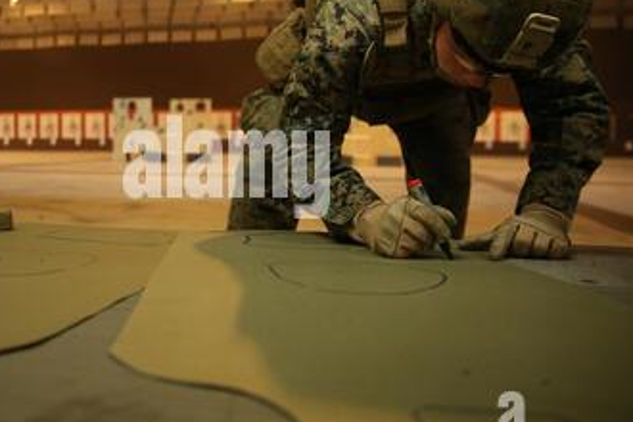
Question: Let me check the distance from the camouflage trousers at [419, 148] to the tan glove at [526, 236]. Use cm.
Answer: Roughly 47.6 centimetres

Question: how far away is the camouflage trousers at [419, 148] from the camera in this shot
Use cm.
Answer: Roughly 177.7 centimetres

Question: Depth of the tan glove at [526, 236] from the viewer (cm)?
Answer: Roughly 134.0 centimetres

